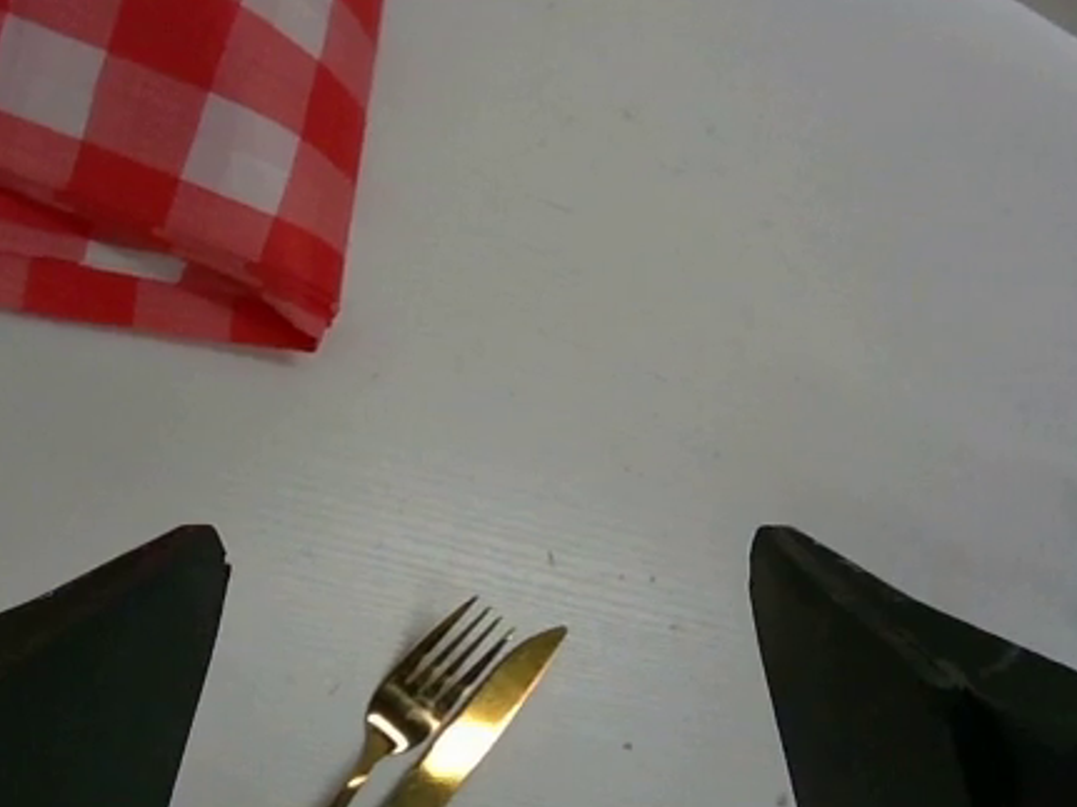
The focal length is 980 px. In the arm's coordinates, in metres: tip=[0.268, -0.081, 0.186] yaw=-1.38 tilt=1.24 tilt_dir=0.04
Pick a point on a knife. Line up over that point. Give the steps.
Knife: at (418, 798)
Spot straight below the gripper: (292, 657)
Error right in the image ≈ 0.042 m
Error up in the image ≈ -0.044 m
Image right, in the arm's axes = (cos(yaw), sin(yaw)) = (cos(-1.38), sin(-1.38)) = (0.190, -0.982)
Image up, in the arm's axes = (-sin(yaw), cos(yaw)) = (0.982, 0.190)
Move = error right × image right + error up × image up = 0.042 × (0.190, -0.982) + (-0.044) × (0.982, 0.190) = (-0.035, -0.050) m
Target = tip + move = (0.268, -0.081) + (-0.035, -0.050) = (0.233, -0.131) m
Length of the move = √((-0.035)² + (-0.050)²) = 0.061 m
Lined up to begin with (within 0.02 m)? 0.061 ≥ 0.02, so no
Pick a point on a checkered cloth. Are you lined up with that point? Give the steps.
Checkered cloth: at (51, 61)
Spot straight below the gripper: (292, 657)
Error right in the image ≈ -0.092 m
Error up in the image ≈ 0.167 m
Image right, in the arm's axes = (cos(yaw), sin(yaw)) = (cos(-1.38), sin(-1.38)) = (0.190, -0.982)
Image up, in the arm's axes = (-sin(yaw), cos(yaw)) = (0.982, 0.190)
Move = error right × image right + error up × image up = -0.092 × (0.190, -0.982) + 0.167 × (0.982, 0.190) = (0.147, 0.122) m
Target = tip + move = (0.268, -0.081) + (0.147, 0.122) = (0.415, 0.041) m
Length of the move = √(0.147² + 0.122²) = 0.191 m
Lined up (within 0.02 m)? 0.191 ≥ 0.02, so no
